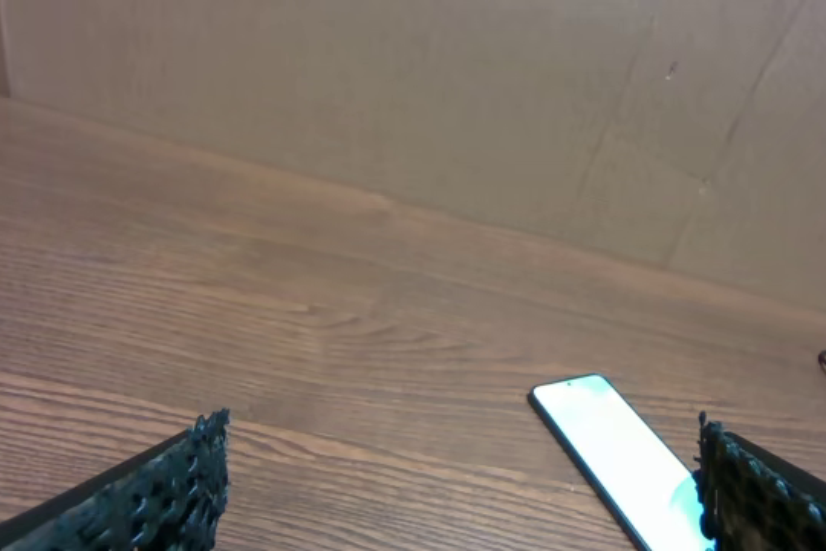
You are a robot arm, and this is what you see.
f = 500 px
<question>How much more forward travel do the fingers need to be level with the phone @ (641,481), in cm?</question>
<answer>16.0 cm from the fingertips.</answer>
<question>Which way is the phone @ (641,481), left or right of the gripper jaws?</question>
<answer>Right, no doubt.</answer>
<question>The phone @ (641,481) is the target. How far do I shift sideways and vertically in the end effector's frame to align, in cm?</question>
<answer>You'd move 11.4 cm to the right and 18.9 cm down.</answer>
